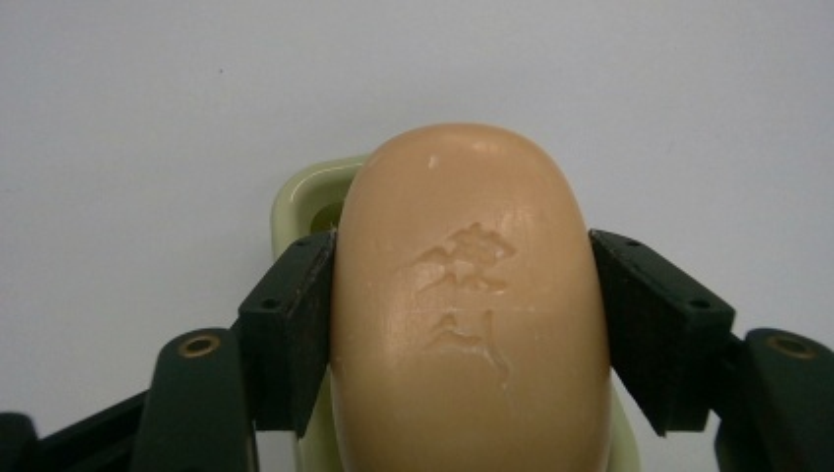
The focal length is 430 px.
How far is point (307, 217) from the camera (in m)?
0.14
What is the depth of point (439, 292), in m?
0.07
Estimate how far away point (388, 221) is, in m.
0.08
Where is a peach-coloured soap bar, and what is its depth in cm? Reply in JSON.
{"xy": [471, 349], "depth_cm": 7.1}
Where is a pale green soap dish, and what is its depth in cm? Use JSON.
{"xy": [311, 195], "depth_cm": 14.0}
